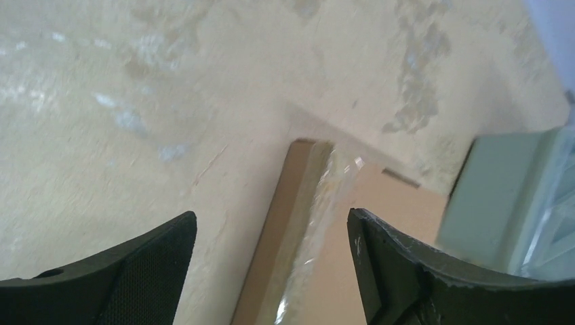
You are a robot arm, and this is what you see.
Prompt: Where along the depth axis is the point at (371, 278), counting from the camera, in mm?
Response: 124mm

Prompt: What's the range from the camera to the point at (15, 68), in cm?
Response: 16.8cm

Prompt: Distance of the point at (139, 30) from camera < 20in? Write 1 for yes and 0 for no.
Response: 1

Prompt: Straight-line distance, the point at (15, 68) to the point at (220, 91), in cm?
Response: 12.3cm

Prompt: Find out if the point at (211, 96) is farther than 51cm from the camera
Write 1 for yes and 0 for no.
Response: 0

